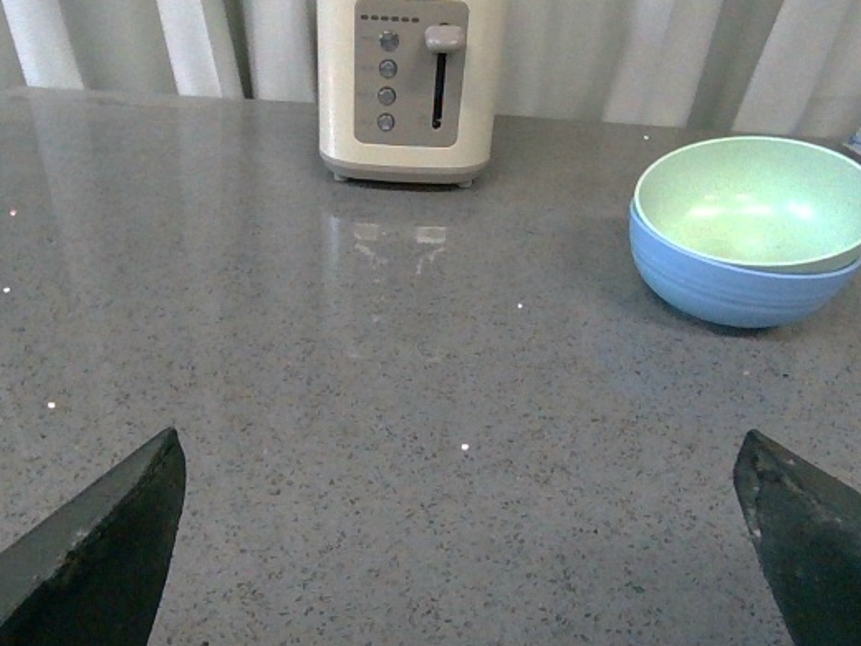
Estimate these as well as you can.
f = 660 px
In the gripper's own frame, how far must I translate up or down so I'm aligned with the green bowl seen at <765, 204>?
0.086 m down

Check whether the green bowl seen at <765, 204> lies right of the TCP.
yes

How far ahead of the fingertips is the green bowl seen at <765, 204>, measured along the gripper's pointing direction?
about 0.337 m

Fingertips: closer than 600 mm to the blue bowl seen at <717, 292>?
yes

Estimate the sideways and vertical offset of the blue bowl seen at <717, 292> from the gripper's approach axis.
0.178 m right / 0.108 m down

